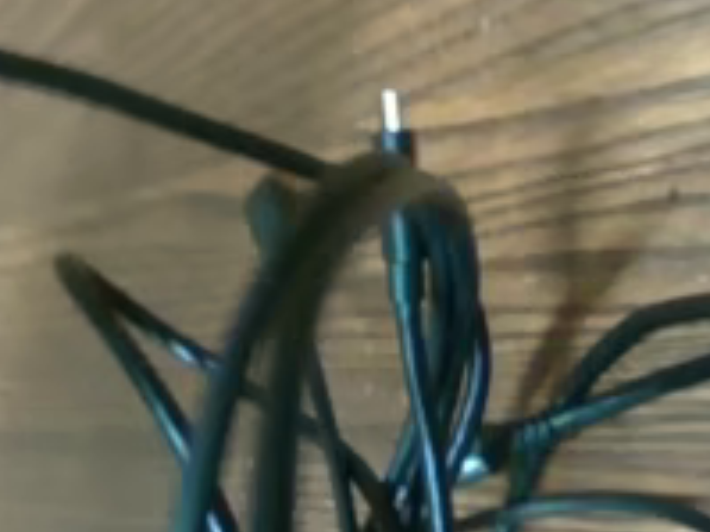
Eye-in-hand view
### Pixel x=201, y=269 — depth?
About 13.3 inches.

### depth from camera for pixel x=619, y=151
About 9.0 inches.

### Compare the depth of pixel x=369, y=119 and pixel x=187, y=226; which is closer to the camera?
Pixel x=369, y=119.

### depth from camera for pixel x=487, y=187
About 10.1 inches.

